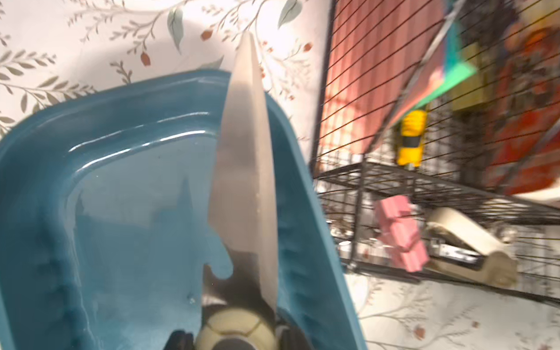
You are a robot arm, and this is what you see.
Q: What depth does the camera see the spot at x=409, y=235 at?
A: around 9.3 inches
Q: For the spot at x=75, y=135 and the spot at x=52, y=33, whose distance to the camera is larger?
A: the spot at x=52, y=33
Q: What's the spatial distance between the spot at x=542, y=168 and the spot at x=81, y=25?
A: around 11.9 inches
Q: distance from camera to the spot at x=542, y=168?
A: around 7.5 inches
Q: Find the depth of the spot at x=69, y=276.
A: around 6.8 inches
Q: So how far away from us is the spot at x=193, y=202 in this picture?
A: around 8.3 inches
